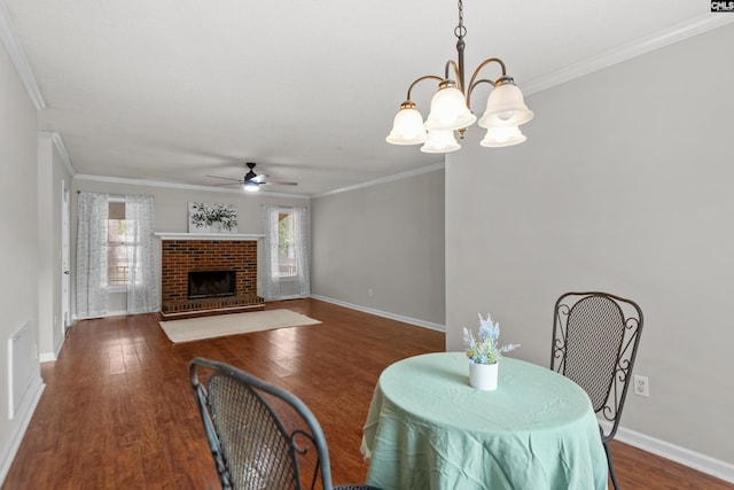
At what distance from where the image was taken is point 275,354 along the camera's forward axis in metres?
4.19

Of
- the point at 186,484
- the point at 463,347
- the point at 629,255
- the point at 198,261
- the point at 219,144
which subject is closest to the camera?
the point at 186,484

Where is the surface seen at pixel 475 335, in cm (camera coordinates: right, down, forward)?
(99, 83, 330)

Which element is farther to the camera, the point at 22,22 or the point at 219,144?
the point at 219,144

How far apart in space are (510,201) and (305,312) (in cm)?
470

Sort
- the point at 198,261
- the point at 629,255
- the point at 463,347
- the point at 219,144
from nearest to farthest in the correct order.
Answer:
1. the point at 629,255
2. the point at 463,347
3. the point at 219,144
4. the point at 198,261

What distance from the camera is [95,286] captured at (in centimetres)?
615

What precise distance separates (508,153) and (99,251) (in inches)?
262

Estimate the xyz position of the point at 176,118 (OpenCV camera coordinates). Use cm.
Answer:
(-180, -119, 341)

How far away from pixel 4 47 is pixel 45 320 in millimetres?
2895

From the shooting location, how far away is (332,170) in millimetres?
5773

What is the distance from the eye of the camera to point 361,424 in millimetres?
2572

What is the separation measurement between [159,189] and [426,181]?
4.97 m

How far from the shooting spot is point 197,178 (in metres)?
6.35

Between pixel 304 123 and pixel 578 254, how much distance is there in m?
2.66

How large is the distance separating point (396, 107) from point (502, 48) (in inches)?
43.3

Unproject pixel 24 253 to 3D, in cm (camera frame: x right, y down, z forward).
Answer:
(-249, 6, 262)

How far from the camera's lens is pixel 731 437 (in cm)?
192

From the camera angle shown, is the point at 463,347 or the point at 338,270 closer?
the point at 463,347

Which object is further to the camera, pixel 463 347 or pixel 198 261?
pixel 198 261

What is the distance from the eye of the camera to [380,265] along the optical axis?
6512mm

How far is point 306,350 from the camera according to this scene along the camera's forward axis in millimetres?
4328

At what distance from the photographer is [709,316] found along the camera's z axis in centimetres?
198
